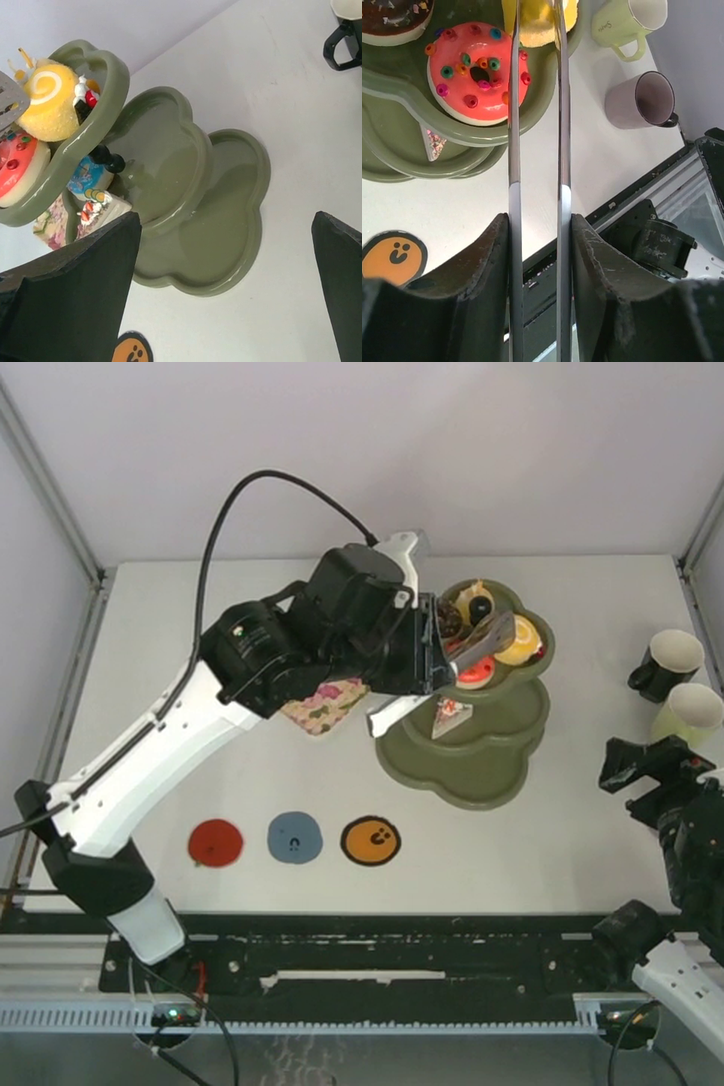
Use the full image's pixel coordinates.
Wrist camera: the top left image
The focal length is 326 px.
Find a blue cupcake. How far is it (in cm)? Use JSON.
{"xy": [88, 175], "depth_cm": 38.2}
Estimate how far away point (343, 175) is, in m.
0.401
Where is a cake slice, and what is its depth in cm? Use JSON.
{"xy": [100, 211], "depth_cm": 35.0}
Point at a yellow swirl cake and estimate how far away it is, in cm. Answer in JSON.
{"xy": [50, 91], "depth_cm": 25.8}
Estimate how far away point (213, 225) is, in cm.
46.3
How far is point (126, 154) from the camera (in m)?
0.413
